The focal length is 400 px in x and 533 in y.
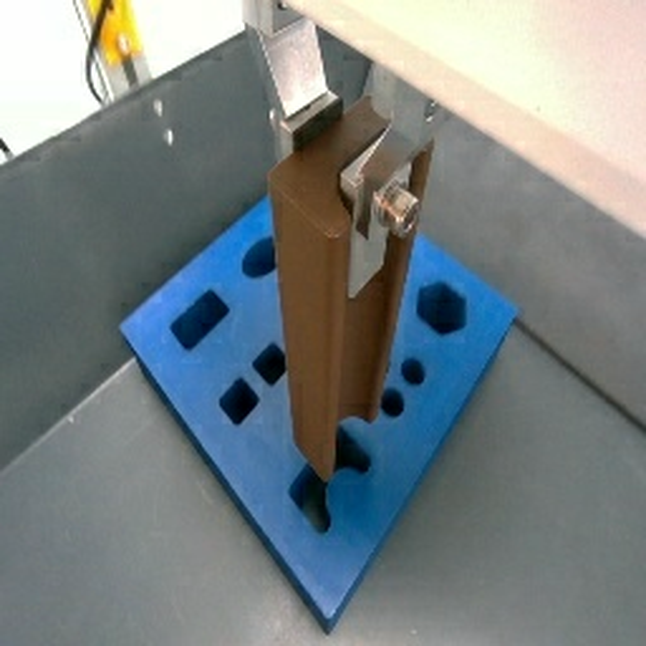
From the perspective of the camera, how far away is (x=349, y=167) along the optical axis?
11.7 centimetres

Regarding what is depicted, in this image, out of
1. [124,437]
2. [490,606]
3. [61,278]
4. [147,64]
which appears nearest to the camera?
[490,606]

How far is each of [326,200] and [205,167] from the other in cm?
27.7

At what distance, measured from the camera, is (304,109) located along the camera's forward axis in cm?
12.7

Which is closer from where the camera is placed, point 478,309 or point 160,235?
point 478,309

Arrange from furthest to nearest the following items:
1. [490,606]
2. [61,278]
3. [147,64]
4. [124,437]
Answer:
[147,64], [124,437], [61,278], [490,606]

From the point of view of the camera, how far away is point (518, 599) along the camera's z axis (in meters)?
0.27

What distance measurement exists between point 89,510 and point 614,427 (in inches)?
16.59

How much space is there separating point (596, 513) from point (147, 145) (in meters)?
0.41

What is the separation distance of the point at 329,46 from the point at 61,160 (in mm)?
261

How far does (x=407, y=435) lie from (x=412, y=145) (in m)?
0.19

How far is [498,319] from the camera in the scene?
31.3cm

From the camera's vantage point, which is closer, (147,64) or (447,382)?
(447,382)

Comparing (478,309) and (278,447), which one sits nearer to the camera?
(278,447)

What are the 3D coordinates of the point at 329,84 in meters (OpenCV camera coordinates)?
(0.015, -0.191, 0.418)

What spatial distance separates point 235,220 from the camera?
16.00 inches

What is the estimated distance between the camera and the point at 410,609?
264mm

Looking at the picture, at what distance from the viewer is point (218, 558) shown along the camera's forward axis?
280 millimetres

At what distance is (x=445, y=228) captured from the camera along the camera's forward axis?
0.40m

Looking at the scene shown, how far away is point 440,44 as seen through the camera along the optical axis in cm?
7.1

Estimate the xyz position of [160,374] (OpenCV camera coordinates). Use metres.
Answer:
(-0.116, 0.029, 0.293)

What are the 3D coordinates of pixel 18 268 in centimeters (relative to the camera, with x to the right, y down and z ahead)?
(-21.4, -2.9, 28.1)

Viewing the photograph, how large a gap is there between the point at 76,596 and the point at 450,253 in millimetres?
383
